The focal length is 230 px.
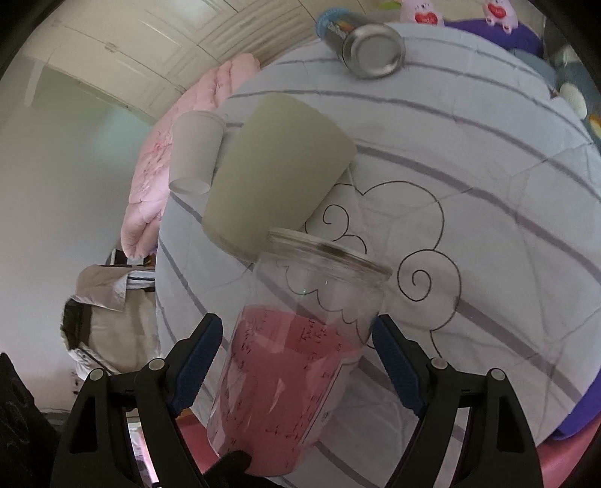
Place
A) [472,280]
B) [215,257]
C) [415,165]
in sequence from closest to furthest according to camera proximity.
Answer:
[472,280], [415,165], [215,257]

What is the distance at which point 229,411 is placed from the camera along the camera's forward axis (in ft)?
0.298

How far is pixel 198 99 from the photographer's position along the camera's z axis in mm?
882

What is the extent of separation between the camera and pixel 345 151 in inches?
5.05

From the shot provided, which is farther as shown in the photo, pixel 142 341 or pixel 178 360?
pixel 142 341

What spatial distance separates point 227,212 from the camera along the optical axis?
13.6 cm

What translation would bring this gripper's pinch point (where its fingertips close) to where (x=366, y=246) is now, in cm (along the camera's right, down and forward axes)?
(4.3, -4.3, 1.1)

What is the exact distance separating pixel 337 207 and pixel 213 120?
19.7 cm

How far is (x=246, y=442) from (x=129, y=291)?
2.865 feet

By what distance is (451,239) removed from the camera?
11.1 cm

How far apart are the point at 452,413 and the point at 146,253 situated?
4.324 ft

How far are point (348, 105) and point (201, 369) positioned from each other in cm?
22.3

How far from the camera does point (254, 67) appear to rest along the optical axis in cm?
89.2

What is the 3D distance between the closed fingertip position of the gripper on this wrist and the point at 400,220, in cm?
8.7

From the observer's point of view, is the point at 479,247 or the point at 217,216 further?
the point at 217,216

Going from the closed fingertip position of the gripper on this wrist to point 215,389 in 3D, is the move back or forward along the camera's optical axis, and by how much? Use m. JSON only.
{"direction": "forward", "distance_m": 0.047}

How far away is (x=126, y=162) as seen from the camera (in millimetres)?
2218

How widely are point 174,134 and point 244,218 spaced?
20.0 cm

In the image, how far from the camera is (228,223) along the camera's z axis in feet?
0.448

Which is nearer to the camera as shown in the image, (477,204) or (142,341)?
(477,204)

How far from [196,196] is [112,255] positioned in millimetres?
2019

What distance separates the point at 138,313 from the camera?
27.51 inches

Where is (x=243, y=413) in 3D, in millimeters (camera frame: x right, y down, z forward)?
(-24, 72, 87)

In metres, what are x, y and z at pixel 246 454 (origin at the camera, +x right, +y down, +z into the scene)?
(-0.024, 0.097, 0.082)

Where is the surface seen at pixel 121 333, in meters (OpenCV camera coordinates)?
(-0.617, 0.270, 0.620)

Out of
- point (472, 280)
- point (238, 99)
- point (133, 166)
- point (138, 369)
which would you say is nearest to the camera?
point (472, 280)

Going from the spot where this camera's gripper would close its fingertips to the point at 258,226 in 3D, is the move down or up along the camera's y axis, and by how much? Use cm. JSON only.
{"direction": "up", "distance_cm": 5.5}
